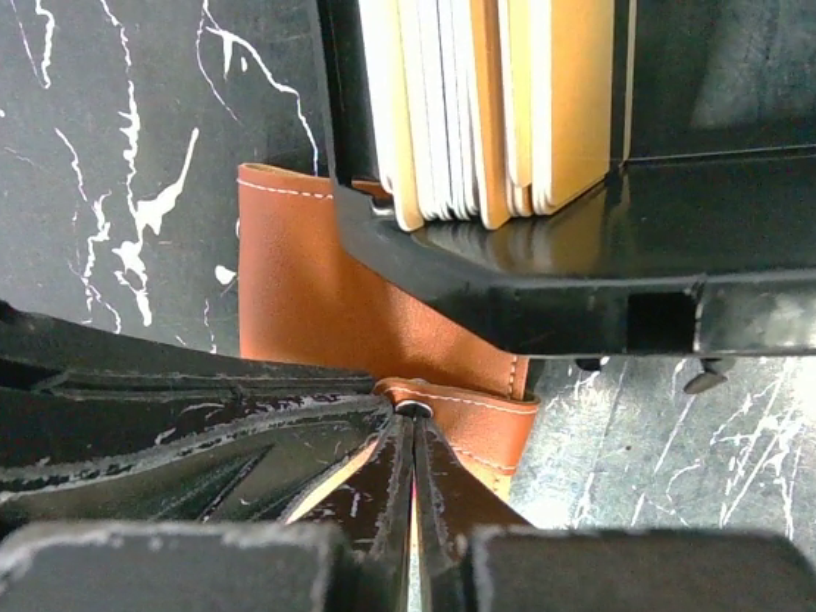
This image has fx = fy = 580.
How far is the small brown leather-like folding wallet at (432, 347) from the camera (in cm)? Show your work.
Real size: about 8.5 cm
Opposite edges: (240, 243), (537, 404)
Size in pixels = sqrt((537 - 240)^2 + (404 - 243)^2) = 338 px
Depth = focal length * real size / size in pixels = 580 * 8.5 / 338 = 14.6 cm
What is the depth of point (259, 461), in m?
0.121
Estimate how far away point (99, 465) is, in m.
0.084
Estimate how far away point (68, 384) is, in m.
0.093
